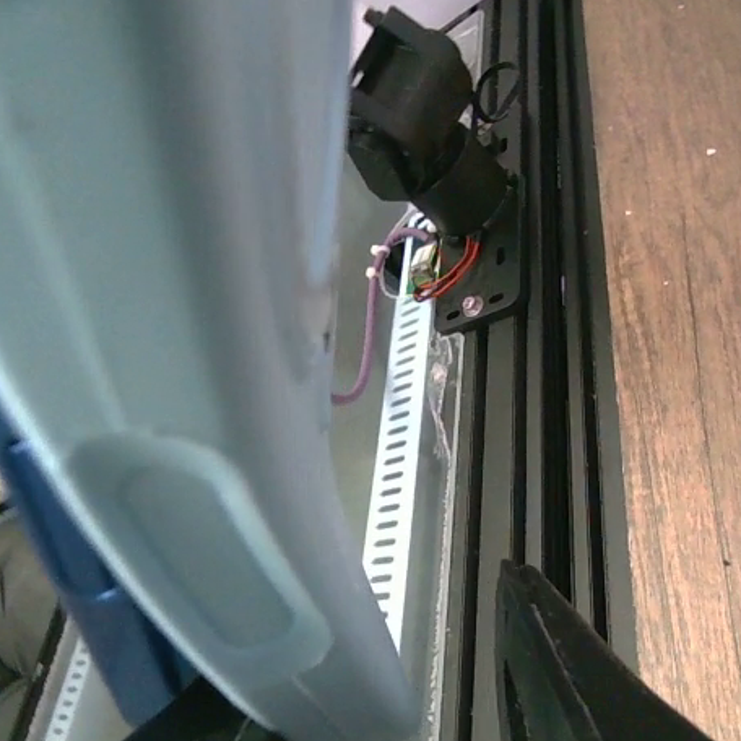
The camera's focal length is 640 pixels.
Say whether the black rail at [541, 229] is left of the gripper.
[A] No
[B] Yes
[A]
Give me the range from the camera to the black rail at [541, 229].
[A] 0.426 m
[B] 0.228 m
[A]
